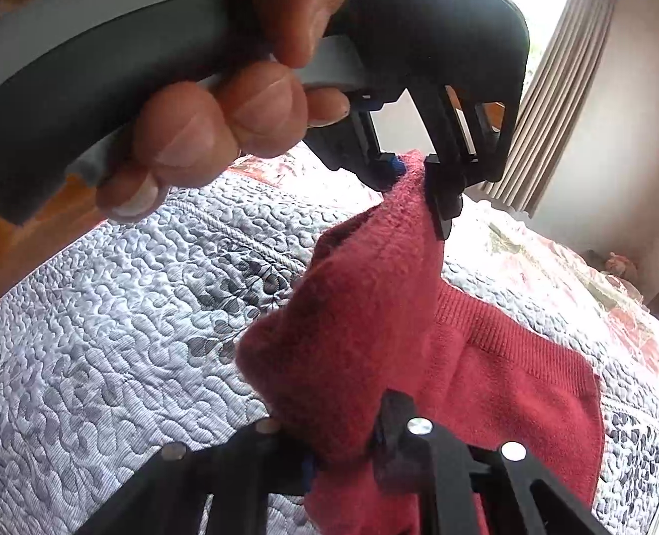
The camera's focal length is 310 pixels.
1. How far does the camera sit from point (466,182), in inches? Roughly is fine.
5 in.
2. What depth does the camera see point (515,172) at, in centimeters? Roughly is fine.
135 cm.
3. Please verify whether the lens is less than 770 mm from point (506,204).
Nope.
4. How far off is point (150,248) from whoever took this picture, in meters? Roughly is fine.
0.37 m.
